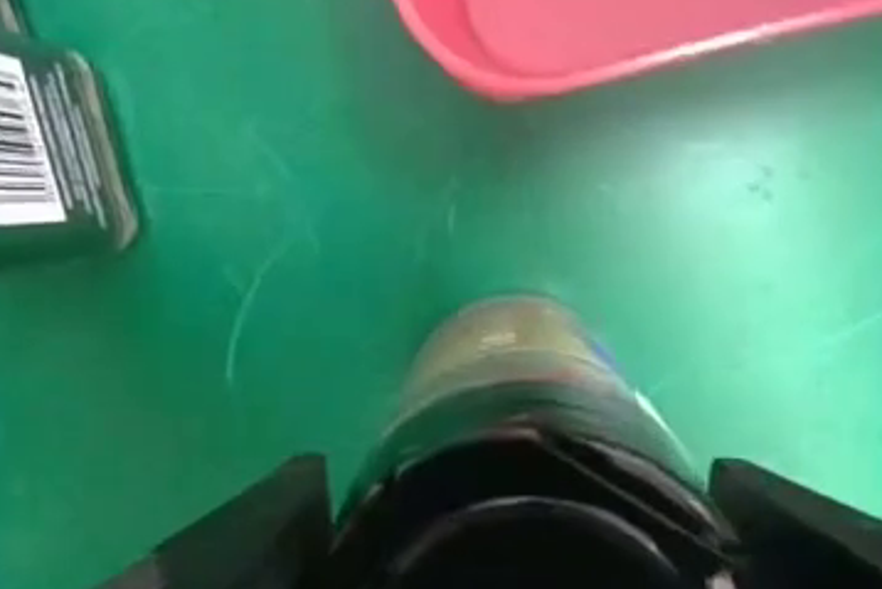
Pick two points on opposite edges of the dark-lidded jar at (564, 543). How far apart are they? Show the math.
Actual span ≈ 4.0 cm
Edge pixels: (336, 543), (735, 543)
Span in the image = 735 − 336 = 399 px
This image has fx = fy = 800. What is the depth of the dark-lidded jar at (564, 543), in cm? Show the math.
Distance from the camera = focal length × actual span / span in the image = 800 × 4.0 / 399 = 8.0 cm
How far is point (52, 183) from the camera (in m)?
0.142
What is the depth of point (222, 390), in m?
0.182
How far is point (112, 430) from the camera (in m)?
0.185
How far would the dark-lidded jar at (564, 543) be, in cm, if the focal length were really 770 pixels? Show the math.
Distance from the camera = focal length × actual span / span in the image = 770 × 4.0 / 399 = 7.7 cm
